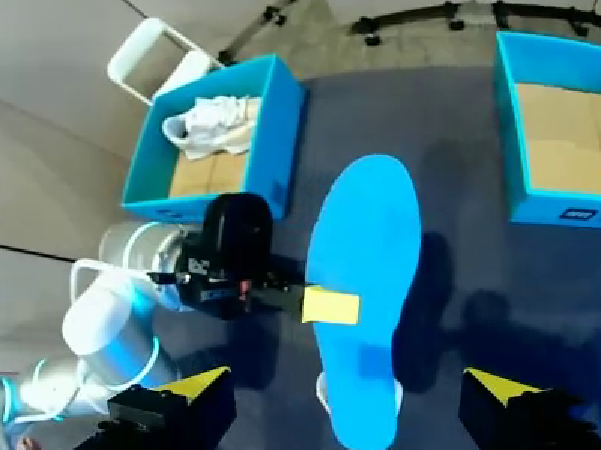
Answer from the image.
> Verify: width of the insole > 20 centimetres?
No
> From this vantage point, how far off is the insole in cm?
23 centimetres
